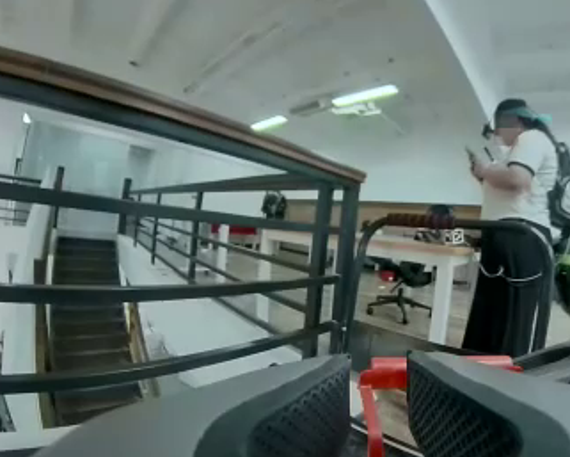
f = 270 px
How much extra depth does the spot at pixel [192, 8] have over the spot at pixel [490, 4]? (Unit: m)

~1.52 m

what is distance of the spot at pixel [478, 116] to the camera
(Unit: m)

~2.15 m

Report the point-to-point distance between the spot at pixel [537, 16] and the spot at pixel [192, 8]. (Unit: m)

~4.49 m

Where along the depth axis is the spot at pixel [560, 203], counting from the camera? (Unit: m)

~0.73 m

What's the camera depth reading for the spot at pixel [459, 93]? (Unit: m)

~1.88 m

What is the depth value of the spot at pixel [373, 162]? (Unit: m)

~5.05 m

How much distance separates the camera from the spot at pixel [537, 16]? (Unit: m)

~1.63 m

